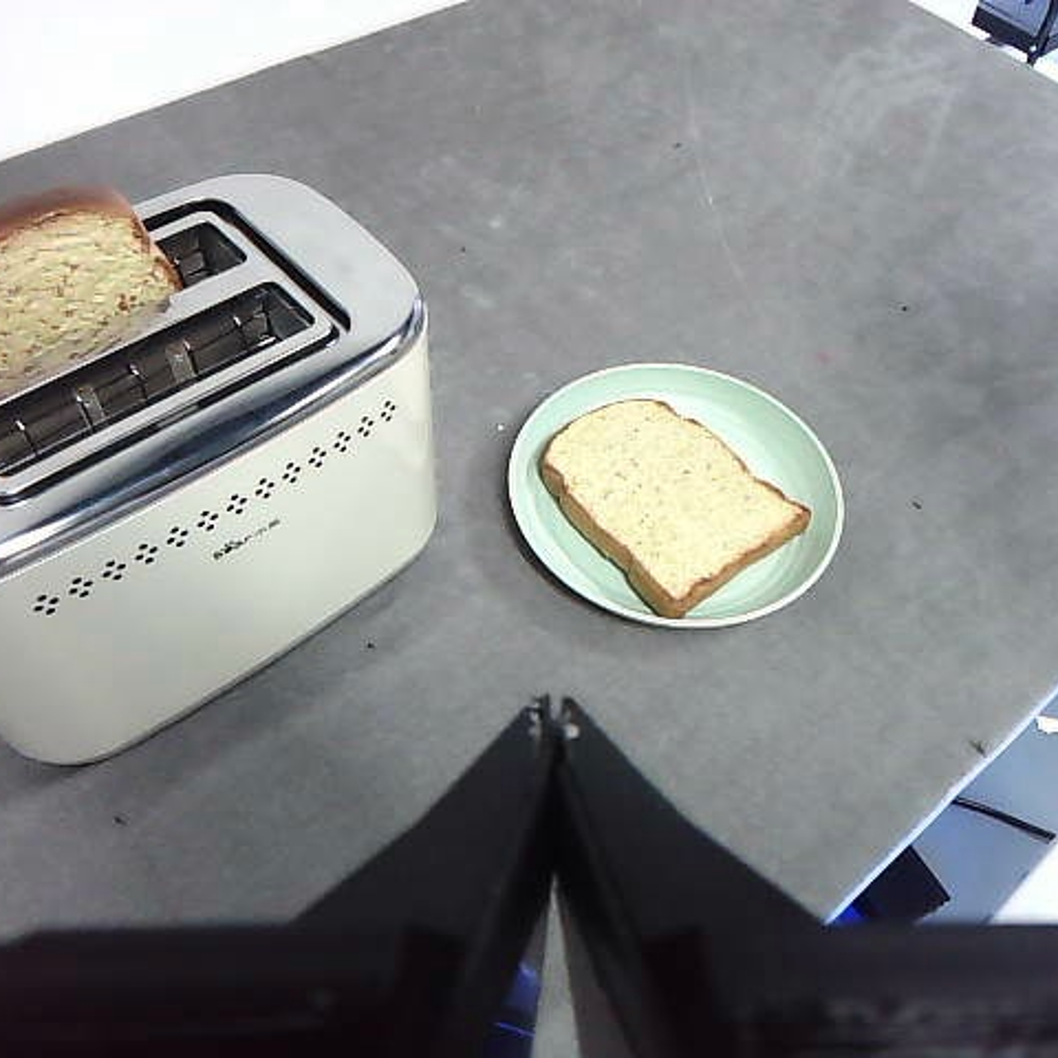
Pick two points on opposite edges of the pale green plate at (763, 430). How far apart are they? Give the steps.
Real span ≈ 20.2 cm
Edges: (510, 495), (840, 495)
Span in the image = 840 - 510 = 330 px
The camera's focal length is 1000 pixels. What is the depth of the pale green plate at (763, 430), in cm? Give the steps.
Distance = focal length * real span / span in the image = 1000 * 20.2 / 330 = 61.2 cm
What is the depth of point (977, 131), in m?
0.88
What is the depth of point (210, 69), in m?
0.85
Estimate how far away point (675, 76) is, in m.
0.90
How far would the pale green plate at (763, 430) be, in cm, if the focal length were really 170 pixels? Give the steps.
Distance = focal length * real span / span in the image = 170 * 20.2 / 330 = 10.4 cm
